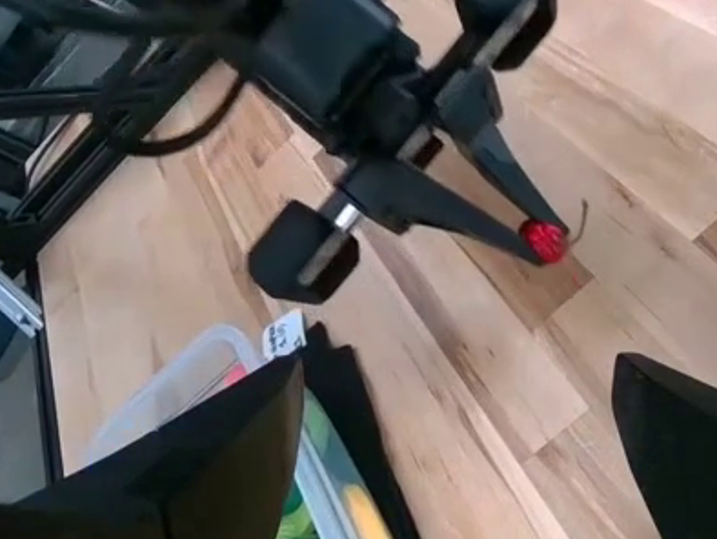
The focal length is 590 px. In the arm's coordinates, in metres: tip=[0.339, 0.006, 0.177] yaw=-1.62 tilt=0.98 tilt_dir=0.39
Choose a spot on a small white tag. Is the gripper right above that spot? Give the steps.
Small white tag: at (282, 337)
Spot straight below the gripper: (671, 497)
Offset right in the image ~ -0.216 m
Offset up in the image ~ 0.114 m
Image right, in the arm's axes = (cos(yaw), sin(yaw)) = (cos(-1.62), sin(-1.62)) = (-0.049, -0.999)
Image up, in the arm's axes = (-sin(yaw), cos(yaw)) = (0.999, -0.049)
Move = offset right * image right + offset up * image up = -0.216 * (-0.049, -0.999) + 0.114 * (0.999, -0.049) = (0.124, 0.210) m
New position = tip + move = (0.339, 0.006) + (0.124, 0.210) = (0.463, 0.216) m
Length of the move = sqrt(0.124**2 + 0.210**2) = 0.244 m
Lined up (within 0.02 m)? 0.244 >= 0.02, so no
